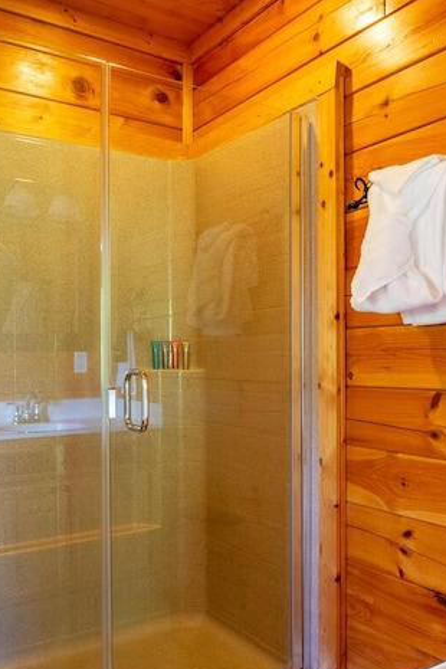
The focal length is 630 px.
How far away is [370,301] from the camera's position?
172cm

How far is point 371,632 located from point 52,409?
1.30 m

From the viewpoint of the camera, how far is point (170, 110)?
2.88m

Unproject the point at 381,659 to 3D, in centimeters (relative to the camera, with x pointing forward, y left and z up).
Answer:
(188, -49, -100)

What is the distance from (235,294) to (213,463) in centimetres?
68

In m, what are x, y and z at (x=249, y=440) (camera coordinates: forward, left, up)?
(2.40, -0.10, -0.41)

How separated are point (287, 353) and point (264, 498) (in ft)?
1.82

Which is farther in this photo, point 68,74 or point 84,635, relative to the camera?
point 68,74

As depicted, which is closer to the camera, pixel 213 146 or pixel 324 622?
pixel 324 622

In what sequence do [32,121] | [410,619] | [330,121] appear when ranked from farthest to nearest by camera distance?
[32,121], [330,121], [410,619]

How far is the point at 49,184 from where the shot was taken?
7.46ft

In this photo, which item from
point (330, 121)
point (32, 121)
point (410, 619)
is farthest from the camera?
point (32, 121)

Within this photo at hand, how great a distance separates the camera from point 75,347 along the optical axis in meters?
2.28

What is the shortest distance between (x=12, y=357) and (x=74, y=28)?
1.45 meters

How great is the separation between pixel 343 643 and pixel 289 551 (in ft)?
1.14

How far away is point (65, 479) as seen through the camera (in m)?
2.29

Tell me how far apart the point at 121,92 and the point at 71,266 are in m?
0.89

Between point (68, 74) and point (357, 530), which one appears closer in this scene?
point (357, 530)

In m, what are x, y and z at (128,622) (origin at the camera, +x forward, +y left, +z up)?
(2.26, 0.33, -1.03)

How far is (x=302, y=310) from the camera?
88.4 inches

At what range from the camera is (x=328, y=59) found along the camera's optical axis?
2.18 m

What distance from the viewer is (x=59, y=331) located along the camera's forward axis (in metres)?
2.28

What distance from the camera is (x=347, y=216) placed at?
2078 millimetres
